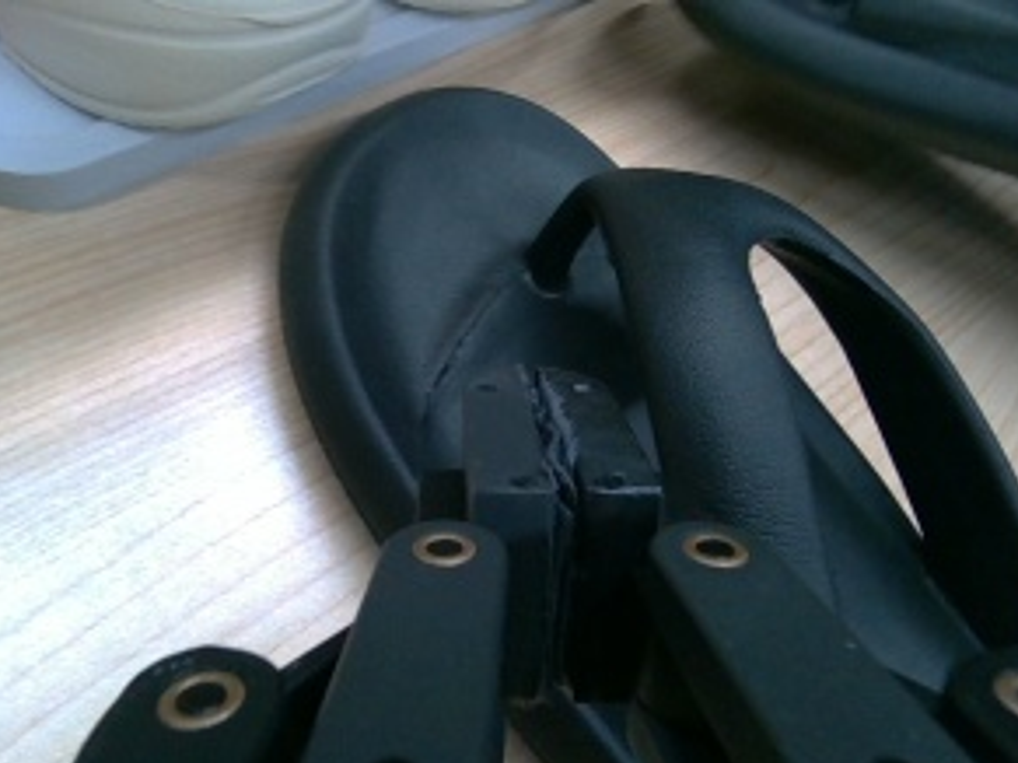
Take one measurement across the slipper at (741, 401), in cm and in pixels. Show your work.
Real size ~ 16.2 cm
Opposite edges: (281, 270), (1011, 478)
Size in pixels = sqrt((1011 - 281)**2 + (478 - 270)**2) = 759 px
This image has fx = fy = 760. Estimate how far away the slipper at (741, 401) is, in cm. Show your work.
Distance = focal length * real size / size in pixels = 760 * 16.2 / 759 = 16.2 cm
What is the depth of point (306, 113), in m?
0.199
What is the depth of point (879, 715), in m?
0.054
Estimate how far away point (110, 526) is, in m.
0.144
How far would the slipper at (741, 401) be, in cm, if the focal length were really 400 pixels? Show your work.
Distance = focal length * real size / size in pixels = 400 * 16.2 / 759 = 8.5 cm
